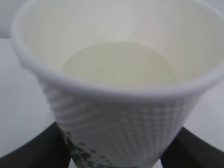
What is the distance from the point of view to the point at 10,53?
240mm

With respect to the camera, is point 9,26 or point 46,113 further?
point 9,26

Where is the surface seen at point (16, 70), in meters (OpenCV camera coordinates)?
(-0.118, -0.010, 0.214)

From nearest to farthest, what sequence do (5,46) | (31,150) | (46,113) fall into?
(31,150) → (46,113) → (5,46)

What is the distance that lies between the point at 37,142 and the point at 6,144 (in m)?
0.09

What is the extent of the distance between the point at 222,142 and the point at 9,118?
19.4 cm

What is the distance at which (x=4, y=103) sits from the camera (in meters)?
0.17

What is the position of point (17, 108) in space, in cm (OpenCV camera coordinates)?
(-9.2, 2.9, 16.9)

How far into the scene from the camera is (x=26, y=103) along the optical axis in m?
0.17

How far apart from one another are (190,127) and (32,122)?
147mm

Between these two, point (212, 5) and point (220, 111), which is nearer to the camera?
point (220, 111)

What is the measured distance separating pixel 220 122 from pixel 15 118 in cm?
19.7

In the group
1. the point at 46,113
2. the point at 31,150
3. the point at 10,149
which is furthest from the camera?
the point at 46,113

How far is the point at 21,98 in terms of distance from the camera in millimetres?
179

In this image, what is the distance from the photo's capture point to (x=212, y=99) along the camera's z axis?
0.642ft

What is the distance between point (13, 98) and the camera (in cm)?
17.8

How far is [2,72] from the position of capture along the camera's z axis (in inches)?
8.21

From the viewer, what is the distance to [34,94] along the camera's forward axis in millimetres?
185

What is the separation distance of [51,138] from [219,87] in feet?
0.68

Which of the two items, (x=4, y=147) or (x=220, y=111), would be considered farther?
(x=220, y=111)

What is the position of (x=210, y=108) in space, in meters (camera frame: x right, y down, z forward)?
(0.105, 0.032, 0.185)

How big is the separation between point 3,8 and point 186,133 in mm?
294

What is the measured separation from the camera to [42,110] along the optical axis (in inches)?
6.66
